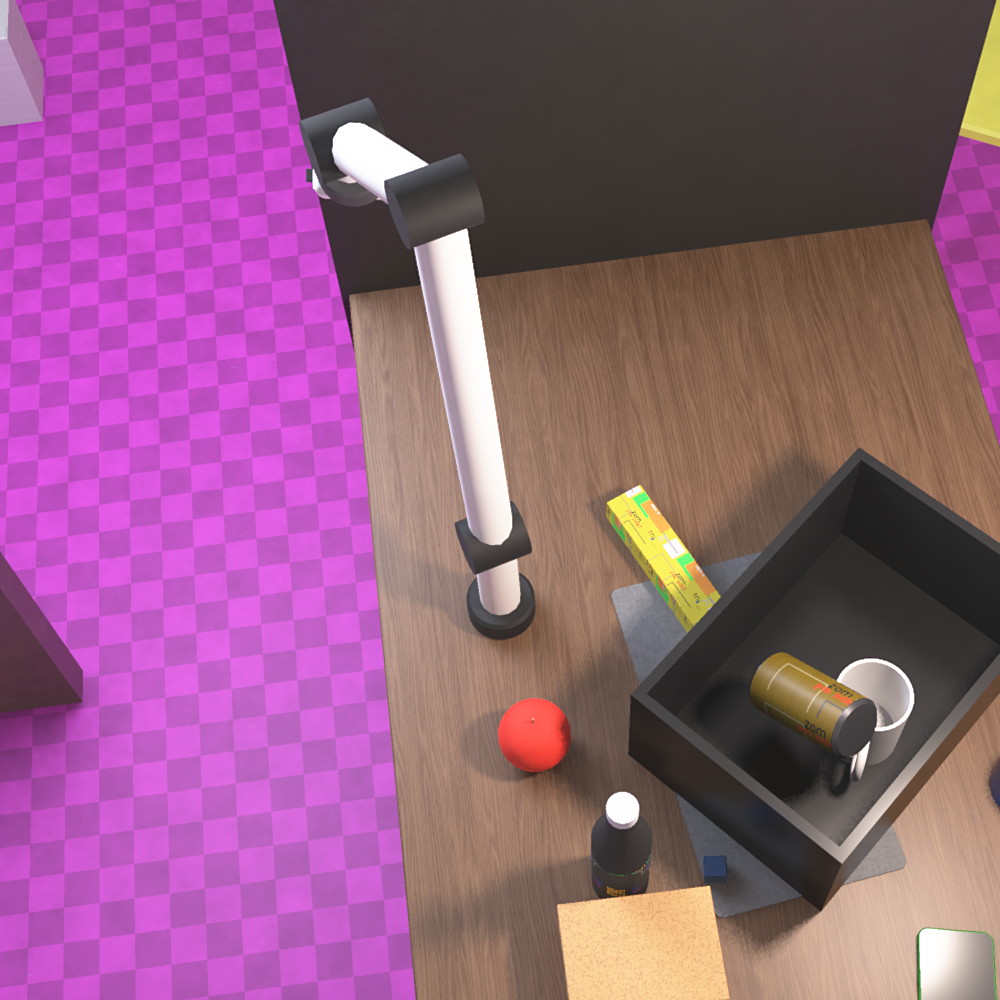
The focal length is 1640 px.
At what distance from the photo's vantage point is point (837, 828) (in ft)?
5.68

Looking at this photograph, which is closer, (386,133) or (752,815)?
(752,815)

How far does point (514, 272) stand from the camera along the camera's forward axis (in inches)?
83.13

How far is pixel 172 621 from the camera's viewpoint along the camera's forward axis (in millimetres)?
2840

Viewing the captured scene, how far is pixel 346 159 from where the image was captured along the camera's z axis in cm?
140.4

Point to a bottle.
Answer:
(620,849)

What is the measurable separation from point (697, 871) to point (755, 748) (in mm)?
151

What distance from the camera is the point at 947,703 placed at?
179.2 centimetres

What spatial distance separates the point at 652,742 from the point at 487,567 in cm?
24.9

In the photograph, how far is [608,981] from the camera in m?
1.60

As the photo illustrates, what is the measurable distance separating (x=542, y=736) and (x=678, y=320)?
60.9 centimetres

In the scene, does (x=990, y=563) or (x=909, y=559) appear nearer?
(x=990, y=563)

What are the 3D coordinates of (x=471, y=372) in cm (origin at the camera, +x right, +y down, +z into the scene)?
(-2.6, -11.4, 146.8)

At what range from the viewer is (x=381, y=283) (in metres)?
2.10

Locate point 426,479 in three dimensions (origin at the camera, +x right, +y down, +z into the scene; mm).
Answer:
(-88, -25, 1969)

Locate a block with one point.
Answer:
(715, 869)

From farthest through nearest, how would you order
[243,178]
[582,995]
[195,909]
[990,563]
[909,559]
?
[243,178], [195,909], [909,559], [990,563], [582,995]

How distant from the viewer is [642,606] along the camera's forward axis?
6.133 feet

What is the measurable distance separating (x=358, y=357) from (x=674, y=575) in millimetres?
507
